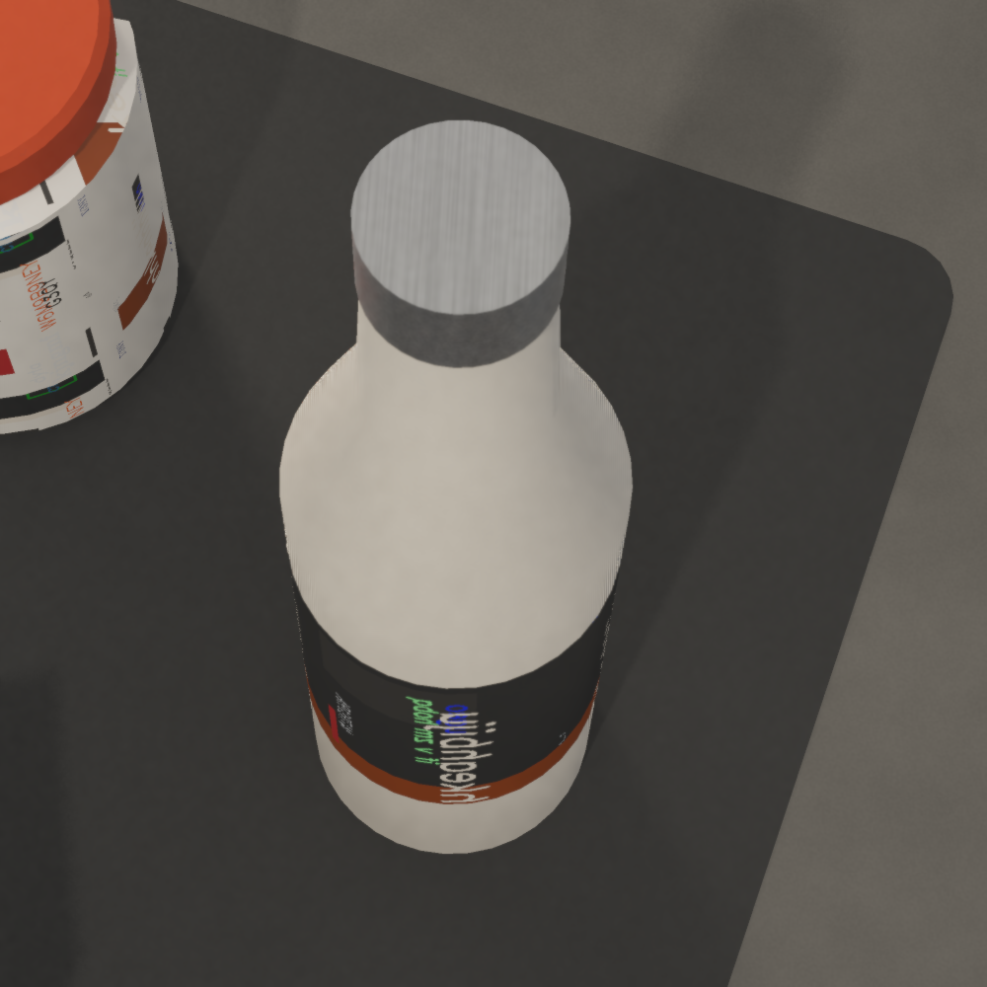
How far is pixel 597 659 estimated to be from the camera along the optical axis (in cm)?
48.7

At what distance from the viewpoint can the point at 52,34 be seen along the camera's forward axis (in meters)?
0.50

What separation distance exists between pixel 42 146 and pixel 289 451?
0.10 metres

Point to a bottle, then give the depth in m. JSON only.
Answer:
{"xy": [455, 502], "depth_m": 0.400}

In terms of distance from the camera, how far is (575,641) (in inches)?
17.75

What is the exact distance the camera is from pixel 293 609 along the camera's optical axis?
0.57 metres

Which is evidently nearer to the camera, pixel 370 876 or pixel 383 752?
pixel 383 752

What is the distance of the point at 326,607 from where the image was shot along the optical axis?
0.44m

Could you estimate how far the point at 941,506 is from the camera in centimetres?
58.7

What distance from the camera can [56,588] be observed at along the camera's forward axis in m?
0.57

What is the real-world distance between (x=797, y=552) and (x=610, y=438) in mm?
163

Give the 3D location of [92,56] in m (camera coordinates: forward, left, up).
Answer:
(0.495, 0.077, 0.084)

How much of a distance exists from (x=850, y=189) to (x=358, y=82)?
122 mm

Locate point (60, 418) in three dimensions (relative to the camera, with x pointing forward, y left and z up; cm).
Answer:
(58.1, 9.8, 1.7)

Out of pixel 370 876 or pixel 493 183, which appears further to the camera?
pixel 370 876

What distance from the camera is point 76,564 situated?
577 mm

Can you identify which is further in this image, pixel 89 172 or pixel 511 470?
pixel 89 172

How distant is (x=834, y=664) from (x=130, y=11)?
0.771 feet
